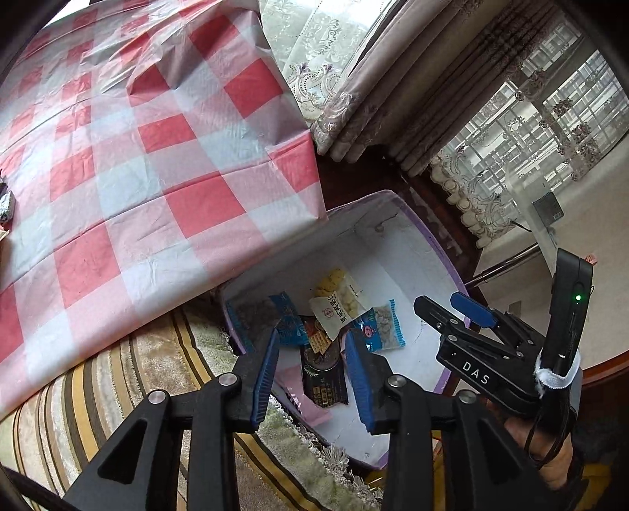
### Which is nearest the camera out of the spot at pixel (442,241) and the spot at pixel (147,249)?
The spot at pixel (147,249), it seems.

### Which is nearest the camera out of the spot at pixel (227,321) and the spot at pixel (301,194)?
It's the spot at pixel (227,321).

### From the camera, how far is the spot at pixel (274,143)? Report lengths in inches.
Its depth is about 9.0 inches.

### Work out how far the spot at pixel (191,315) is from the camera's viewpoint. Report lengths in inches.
I'd estimate 6.9 inches.

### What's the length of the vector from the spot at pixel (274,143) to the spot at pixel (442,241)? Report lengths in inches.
Best guess: 67.0 inches.

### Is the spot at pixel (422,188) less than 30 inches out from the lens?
No

